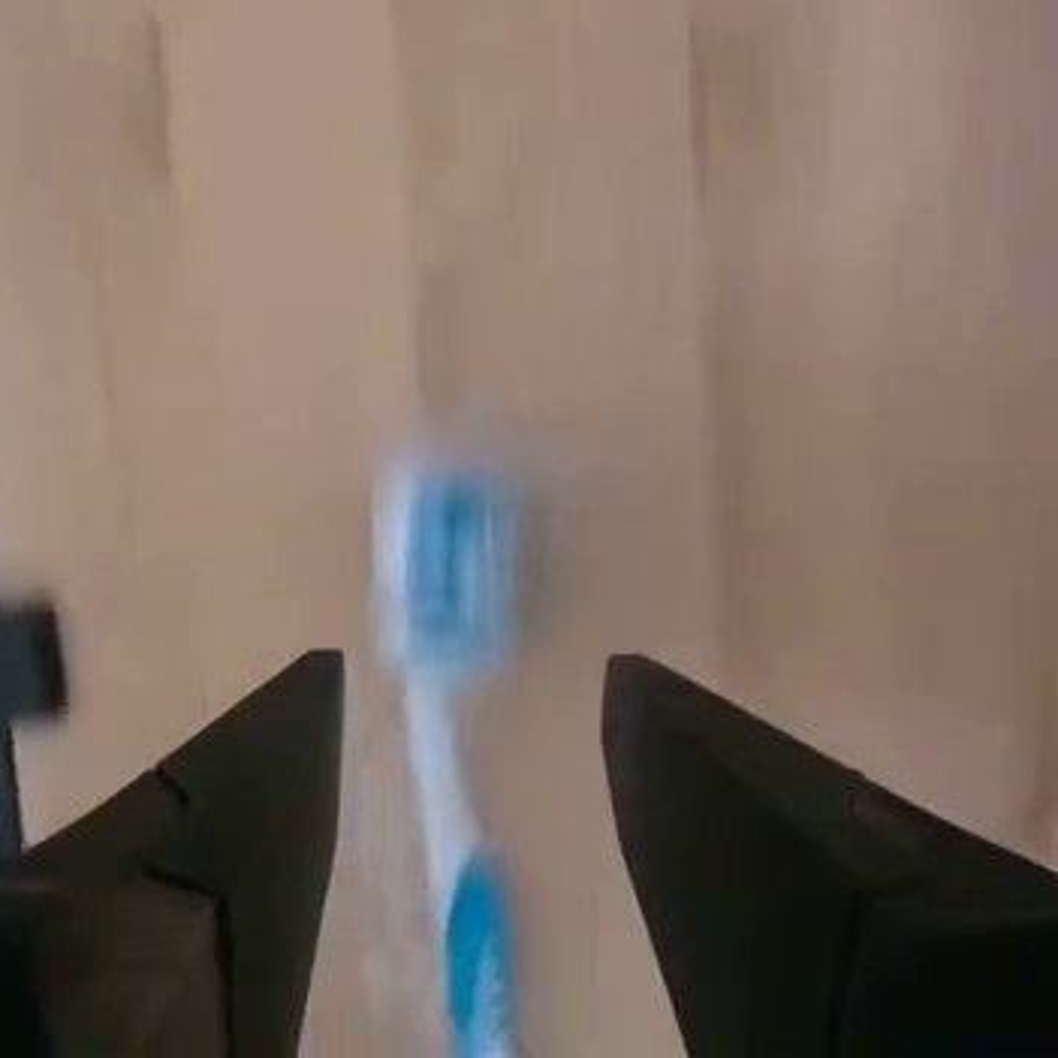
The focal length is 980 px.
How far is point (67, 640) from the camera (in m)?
0.20
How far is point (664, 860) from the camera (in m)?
0.09
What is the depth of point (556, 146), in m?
0.15
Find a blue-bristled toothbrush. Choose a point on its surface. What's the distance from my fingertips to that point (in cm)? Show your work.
Where the fingertips would meet: pixel (494, 691), depth: about 10.9 cm
Blue-bristled toothbrush: pixel (444, 513), depth: about 15.9 cm
Ahead = object depth - fingertip depth = 15.9 - 10.9 = 5.0 cm
Right of the fingertips: about -0.3 cm
Down from the fingertips: about -2.0 cm
Total distance = sqrt(ahead^2 + right^2 + down^2) = sqrt(5.0^2 + (-0.3)^2 + (-2.0)^2) = 5.4 cm
